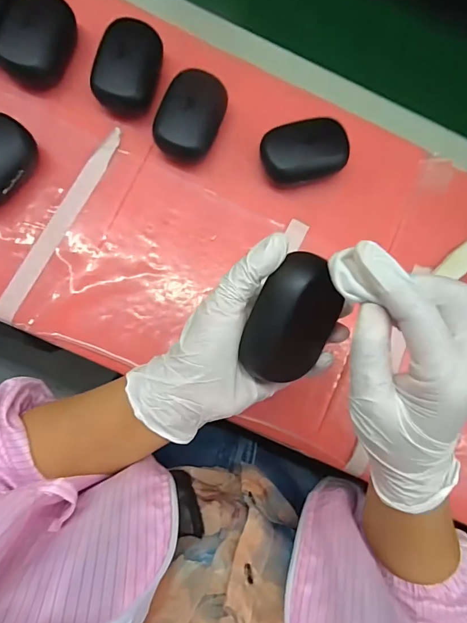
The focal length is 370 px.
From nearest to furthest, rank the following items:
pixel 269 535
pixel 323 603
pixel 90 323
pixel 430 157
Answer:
pixel 323 603 < pixel 269 535 < pixel 90 323 < pixel 430 157

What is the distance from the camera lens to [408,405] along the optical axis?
0.618 feet

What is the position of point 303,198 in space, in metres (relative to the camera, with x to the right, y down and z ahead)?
(0.071, -0.113, 0.385)

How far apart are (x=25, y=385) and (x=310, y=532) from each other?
0.842ft

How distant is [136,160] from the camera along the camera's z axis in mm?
391

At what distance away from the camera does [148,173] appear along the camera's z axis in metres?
0.390

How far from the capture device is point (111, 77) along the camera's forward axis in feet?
1.219

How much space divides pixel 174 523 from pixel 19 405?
16.8 centimetres

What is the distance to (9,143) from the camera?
35.3 centimetres

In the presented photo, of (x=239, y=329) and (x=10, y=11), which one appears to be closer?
(x=239, y=329)

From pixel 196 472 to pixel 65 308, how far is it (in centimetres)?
19.8

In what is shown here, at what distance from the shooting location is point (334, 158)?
0.367 meters

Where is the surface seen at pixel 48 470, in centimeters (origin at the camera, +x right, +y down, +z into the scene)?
(-13.0, 11.2, 26.0)

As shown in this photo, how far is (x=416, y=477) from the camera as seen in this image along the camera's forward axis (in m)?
0.205

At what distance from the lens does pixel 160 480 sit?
10.28 inches

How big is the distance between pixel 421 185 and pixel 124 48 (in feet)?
1.060

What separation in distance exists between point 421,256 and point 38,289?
387 mm

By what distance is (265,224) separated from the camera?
1.258 ft

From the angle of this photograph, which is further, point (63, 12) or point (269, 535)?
point (63, 12)

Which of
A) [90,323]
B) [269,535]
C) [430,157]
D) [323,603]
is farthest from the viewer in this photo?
[430,157]

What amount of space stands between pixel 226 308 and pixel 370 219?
23.8 centimetres

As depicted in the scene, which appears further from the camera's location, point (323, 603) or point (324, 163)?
point (324, 163)

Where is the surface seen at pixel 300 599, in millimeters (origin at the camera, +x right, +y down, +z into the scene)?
(41, 176, 215)
